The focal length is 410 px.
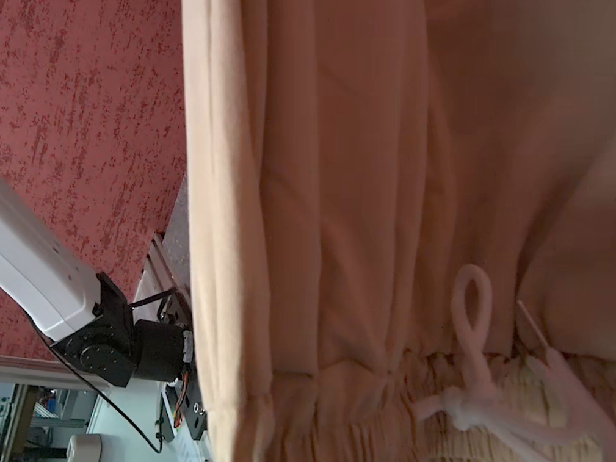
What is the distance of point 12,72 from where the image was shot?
0.543 m

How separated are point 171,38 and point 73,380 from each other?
595 mm

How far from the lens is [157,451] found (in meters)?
0.474

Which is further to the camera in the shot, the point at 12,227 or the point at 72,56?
the point at 72,56

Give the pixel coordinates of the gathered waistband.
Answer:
[481, 427]

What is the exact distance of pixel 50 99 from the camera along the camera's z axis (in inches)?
22.72

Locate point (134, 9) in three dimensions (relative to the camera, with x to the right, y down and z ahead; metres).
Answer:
(-0.266, -0.315, 0.605)

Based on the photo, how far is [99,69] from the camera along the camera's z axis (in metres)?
0.601

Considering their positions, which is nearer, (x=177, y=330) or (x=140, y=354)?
(x=140, y=354)

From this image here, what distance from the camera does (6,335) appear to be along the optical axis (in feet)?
2.102

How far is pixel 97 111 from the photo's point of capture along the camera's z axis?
0.616 m

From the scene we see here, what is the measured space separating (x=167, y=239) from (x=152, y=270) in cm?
7.6

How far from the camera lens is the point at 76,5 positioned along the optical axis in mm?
564

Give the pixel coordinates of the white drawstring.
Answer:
(475,357)

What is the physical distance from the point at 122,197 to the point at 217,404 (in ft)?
2.229

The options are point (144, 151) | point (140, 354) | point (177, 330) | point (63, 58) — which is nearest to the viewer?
point (140, 354)

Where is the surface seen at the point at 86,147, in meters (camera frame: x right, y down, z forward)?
(-0.359, -0.127, 0.622)

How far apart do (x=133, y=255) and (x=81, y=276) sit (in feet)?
1.241

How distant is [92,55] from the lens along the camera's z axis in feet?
1.941
